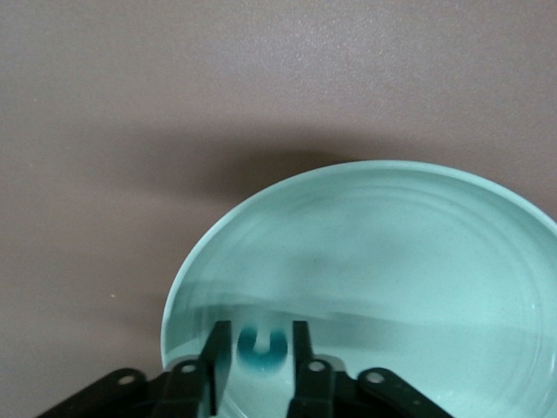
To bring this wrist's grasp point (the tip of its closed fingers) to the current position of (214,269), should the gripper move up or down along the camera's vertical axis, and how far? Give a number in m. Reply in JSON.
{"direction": "up", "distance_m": 0.035}

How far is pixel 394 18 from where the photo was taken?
13.4 cm

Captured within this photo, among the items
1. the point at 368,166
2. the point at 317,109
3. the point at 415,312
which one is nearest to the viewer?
the point at 368,166

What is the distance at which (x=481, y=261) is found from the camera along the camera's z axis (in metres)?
0.155

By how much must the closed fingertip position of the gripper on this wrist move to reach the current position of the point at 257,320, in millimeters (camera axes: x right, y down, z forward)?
(-2, -6, 10)

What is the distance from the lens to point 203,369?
118mm

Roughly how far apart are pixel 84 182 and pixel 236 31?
0.103 meters

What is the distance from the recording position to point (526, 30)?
5.16 inches

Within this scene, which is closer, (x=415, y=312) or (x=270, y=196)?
(x=270, y=196)

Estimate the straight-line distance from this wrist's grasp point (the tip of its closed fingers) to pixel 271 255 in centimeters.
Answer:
4.2

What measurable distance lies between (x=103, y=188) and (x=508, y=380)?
226 millimetres

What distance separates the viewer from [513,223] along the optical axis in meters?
0.138

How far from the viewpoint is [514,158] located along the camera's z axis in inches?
5.73

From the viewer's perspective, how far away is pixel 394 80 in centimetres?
14.1

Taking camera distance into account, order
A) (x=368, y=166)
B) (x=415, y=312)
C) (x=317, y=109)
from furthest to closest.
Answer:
(x=415, y=312)
(x=317, y=109)
(x=368, y=166)

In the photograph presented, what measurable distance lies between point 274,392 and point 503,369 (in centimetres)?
12.0

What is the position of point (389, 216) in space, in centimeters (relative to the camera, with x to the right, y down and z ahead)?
(4.9, 0.2, 15.3)

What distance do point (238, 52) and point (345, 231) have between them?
9.2 cm

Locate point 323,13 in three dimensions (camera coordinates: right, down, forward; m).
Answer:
(0.017, -0.081, 0.136)

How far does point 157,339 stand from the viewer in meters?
0.192

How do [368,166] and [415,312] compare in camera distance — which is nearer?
[368,166]

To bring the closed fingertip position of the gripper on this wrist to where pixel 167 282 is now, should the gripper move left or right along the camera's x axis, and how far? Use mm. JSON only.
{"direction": "left", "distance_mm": 50}

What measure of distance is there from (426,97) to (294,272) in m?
0.098

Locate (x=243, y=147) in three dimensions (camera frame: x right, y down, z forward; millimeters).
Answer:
(-17, -30, 155)

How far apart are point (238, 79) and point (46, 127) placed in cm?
9.6

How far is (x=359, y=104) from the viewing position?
0.475 ft
